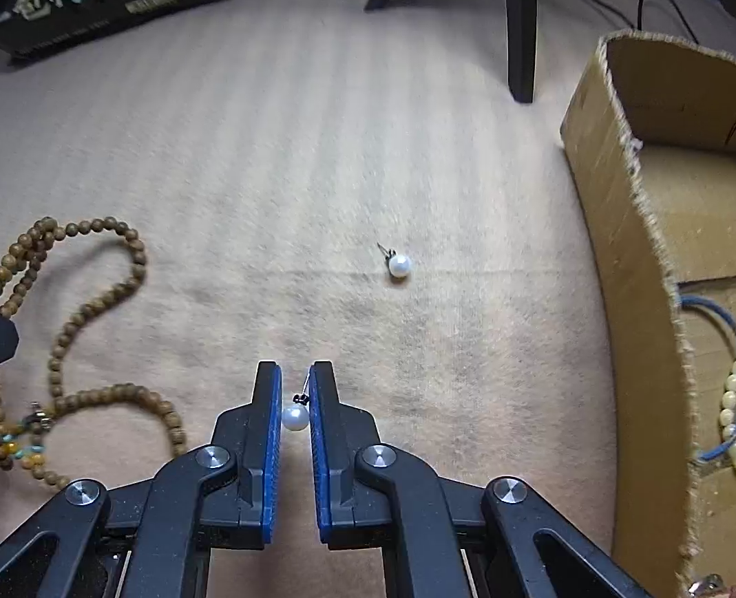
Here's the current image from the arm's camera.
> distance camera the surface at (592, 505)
About 13.0 centimetres from the camera.
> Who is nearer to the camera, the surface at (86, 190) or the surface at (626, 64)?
Going with the surface at (626, 64).
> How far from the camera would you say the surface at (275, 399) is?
Depth: 10.2 centimetres.
